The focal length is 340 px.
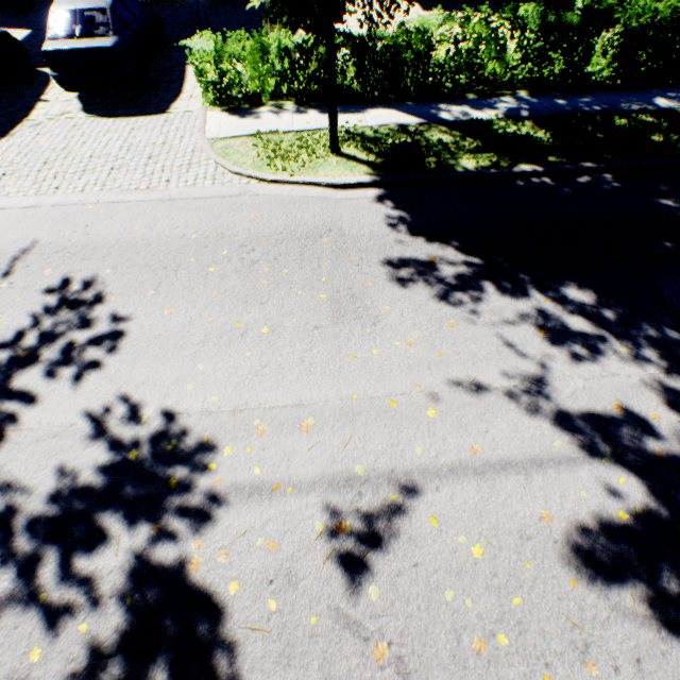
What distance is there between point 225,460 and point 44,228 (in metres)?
5.56

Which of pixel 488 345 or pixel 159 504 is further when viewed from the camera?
pixel 488 345

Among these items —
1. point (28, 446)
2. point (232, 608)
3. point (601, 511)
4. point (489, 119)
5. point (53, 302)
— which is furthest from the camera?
point (489, 119)

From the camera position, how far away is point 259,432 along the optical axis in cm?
393

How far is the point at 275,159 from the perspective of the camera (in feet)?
22.9

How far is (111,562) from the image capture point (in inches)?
128

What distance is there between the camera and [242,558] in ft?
10.7

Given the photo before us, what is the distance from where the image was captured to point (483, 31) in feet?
25.0

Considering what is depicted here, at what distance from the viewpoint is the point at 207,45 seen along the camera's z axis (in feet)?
24.3

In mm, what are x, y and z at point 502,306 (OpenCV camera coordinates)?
(2342, -484, 4914)

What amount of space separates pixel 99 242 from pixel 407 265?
17.0ft

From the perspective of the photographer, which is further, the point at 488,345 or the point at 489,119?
the point at 489,119

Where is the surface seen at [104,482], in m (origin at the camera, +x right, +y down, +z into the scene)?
(-2.53, 1.54, 3.65)

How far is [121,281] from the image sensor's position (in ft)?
17.3

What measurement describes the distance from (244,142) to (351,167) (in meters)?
2.49

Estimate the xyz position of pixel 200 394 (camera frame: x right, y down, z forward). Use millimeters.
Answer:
(-1726, 676, 4199)

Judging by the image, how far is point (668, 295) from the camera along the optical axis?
4984 mm

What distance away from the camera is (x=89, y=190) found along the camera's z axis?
21.5 feet

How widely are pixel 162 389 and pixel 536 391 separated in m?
4.63

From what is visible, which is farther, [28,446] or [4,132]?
[4,132]

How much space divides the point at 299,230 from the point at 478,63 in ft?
21.7

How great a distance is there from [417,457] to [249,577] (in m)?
2.02

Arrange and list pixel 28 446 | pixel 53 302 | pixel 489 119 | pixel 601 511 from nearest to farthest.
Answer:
pixel 601 511 → pixel 28 446 → pixel 53 302 → pixel 489 119
